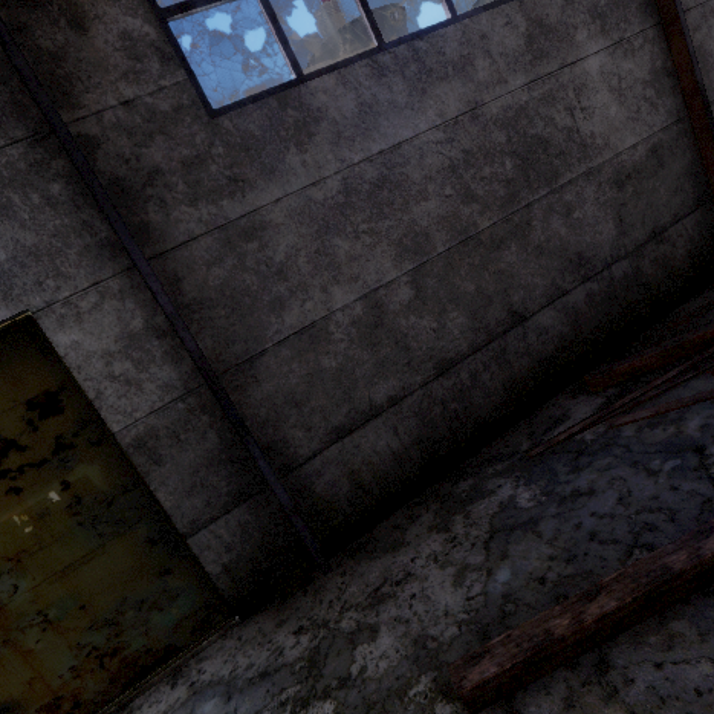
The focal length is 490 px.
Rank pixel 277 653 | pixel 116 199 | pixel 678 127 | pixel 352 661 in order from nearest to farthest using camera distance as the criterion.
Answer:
pixel 352 661
pixel 277 653
pixel 116 199
pixel 678 127

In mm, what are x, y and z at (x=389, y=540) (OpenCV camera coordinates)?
(365, 2098, 5419)

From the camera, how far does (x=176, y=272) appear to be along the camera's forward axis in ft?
16.5

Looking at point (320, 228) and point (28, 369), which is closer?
point (28, 369)

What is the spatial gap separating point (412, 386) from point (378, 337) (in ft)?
2.44

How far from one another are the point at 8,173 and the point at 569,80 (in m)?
6.70

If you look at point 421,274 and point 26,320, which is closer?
point 26,320

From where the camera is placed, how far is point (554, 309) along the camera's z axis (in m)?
6.76

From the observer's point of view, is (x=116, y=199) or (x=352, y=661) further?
(x=116, y=199)

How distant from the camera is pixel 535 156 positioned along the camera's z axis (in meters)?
6.62

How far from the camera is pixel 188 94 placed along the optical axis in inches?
200

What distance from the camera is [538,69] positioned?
261 inches

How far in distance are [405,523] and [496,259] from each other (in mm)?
3522

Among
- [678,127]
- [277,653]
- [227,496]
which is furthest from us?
[678,127]

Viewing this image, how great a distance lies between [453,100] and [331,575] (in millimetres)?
5800

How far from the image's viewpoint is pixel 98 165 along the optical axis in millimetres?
4796

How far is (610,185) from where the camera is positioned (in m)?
7.09

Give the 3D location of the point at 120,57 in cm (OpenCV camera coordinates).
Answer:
(-225, -283, 487)

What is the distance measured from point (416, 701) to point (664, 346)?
513 cm

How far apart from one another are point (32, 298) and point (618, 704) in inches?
218

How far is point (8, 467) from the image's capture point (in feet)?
15.4

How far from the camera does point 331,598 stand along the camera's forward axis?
16.2 feet

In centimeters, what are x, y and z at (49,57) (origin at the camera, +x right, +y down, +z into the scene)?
(-280, -271, 466)
